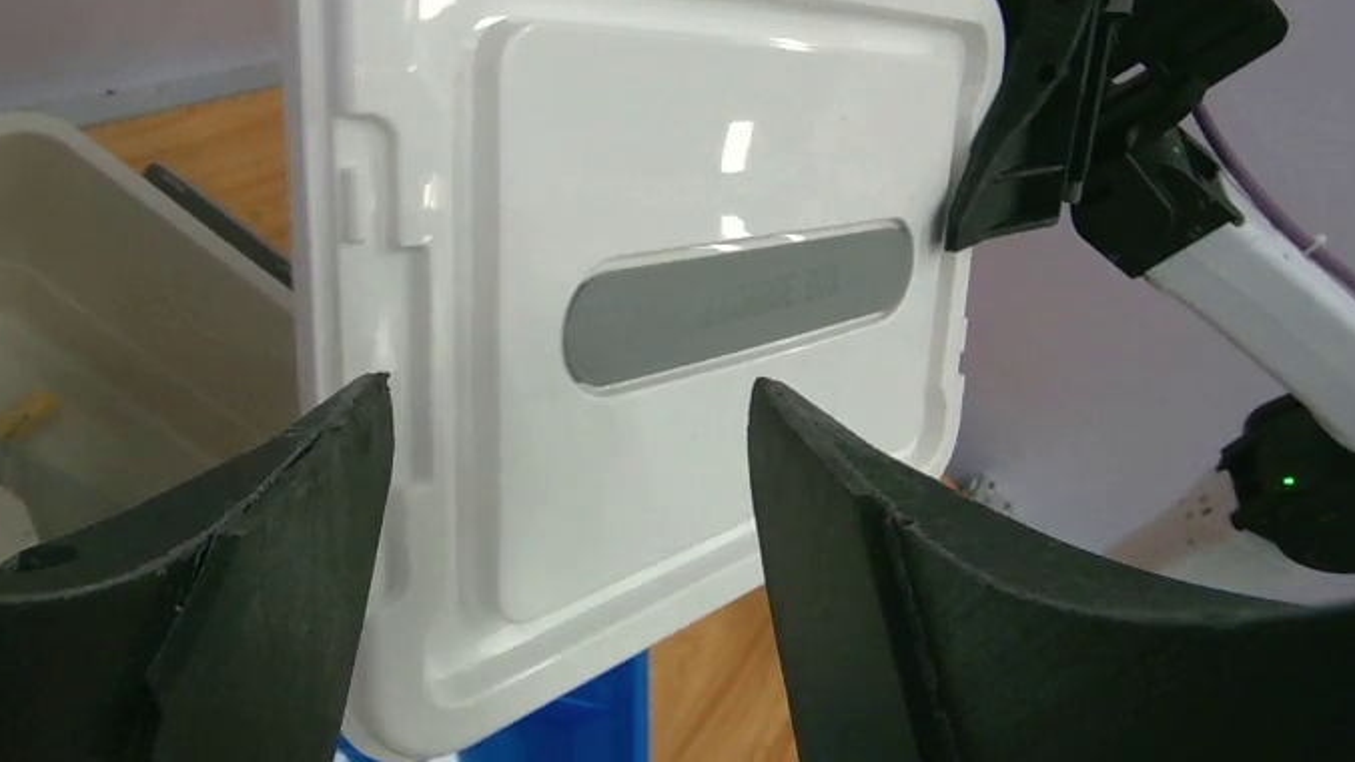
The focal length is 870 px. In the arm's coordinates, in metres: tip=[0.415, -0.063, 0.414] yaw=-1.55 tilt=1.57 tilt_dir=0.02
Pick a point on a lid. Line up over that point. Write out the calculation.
Lid: at (640, 95)
Going straight down, the gripper lands at: (447, 496)
Offset right in the picture ~ 0.018 m
Offset up in the picture ~ 0.088 m
Picture right, in the arm's axes = (cos(yaw), sin(yaw)) = (cos(-1.55), sin(-1.55)) = (0.021, -1.000)
Picture up, in the arm's axes = (-sin(yaw), cos(yaw)) = (1.000, 0.021)
Move = offset right * picture right + offset up * picture up = 0.018 * (0.021, -1.000) + 0.088 * (1.000, 0.021) = (0.088, -0.016) m
New position = tip + move = (0.415, -0.063) + (0.088, -0.016) = (0.503, -0.079) m
Distance to move = sqrt(0.088**2 + (-0.016)**2) = 0.089 m
Lined up before moving (within 0.02 m)? 0.089 >= 0.02, so no
